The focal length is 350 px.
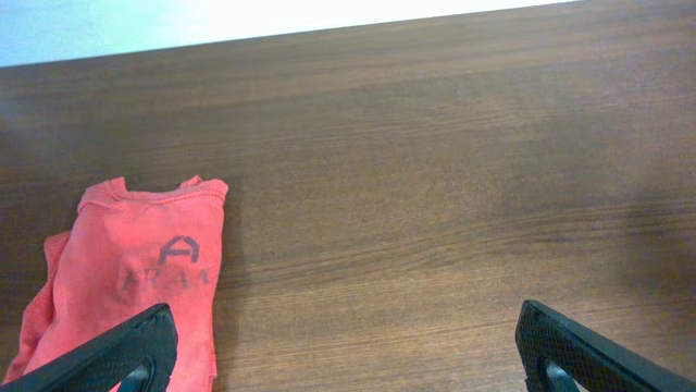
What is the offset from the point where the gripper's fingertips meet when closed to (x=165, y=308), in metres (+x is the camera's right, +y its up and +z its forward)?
(-0.046, 0.005, -0.005)

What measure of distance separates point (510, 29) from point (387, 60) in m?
0.207

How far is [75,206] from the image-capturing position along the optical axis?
1.336 ft

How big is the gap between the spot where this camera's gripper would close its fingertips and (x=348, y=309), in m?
0.249

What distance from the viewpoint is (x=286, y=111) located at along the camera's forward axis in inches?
18.68

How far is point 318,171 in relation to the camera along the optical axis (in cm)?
41.9

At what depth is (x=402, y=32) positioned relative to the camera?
0.555 metres

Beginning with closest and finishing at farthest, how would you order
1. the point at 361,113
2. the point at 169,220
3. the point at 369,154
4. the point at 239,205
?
the point at 169,220 → the point at 239,205 → the point at 369,154 → the point at 361,113

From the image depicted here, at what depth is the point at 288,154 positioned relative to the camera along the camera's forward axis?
43.5 centimetres

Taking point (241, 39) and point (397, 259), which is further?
point (241, 39)

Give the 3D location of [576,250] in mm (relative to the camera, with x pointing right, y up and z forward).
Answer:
(231, -55, 354)

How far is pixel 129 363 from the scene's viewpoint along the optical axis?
0.248 feet

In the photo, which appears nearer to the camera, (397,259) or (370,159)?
(397,259)

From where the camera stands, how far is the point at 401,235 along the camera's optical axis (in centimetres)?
37.1

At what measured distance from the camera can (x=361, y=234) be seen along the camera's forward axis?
373mm

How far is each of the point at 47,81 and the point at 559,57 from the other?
2.512 feet

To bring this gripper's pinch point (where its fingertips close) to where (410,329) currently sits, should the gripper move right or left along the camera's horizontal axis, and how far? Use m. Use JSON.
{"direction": "right", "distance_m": 0.057}

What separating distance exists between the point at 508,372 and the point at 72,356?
0.323 meters

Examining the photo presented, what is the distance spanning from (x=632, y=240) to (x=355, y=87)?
37.0cm

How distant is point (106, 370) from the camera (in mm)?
69

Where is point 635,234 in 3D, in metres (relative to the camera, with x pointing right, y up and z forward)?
(0.296, -0.039, 0.361)

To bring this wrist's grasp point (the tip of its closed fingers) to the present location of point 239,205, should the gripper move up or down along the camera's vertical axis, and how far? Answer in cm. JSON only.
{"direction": "up", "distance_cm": 2.4}

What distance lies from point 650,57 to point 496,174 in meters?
0.332

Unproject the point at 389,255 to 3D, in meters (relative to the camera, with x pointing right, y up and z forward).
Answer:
(0.042, -0.060, 0.360)

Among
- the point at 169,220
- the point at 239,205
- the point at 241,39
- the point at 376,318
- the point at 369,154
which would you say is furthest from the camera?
the point at 241,39

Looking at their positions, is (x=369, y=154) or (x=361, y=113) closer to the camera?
(x=369, y=154)

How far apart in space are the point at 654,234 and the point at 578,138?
0.135 m
